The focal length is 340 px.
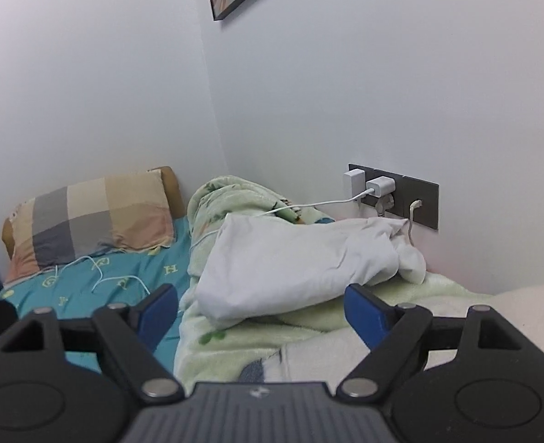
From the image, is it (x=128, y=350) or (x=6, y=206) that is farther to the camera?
(x=6, y=206)

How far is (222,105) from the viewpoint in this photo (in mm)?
1419

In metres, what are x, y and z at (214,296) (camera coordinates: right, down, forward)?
(-0.067, 0.088, 0.390)

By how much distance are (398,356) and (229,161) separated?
155.6 centimetres

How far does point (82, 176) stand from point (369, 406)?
1.584 metres

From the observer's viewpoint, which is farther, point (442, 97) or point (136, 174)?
point (136, 174)

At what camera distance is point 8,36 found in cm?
102.5

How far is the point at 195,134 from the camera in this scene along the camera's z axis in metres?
1.531

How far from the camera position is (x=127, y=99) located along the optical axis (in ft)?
4.466

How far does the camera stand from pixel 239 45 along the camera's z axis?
3.493ft

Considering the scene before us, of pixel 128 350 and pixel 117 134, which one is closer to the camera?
pixel 128 350

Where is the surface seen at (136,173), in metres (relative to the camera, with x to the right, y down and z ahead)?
(-0.572, -0.199, 1.351)

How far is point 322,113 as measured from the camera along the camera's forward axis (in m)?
0.763

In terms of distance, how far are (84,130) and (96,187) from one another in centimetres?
30.5

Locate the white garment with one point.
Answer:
[292, 264]

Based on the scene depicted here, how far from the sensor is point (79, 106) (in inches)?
50.25

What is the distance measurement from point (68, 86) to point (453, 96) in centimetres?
147.8

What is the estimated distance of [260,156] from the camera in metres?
1.189
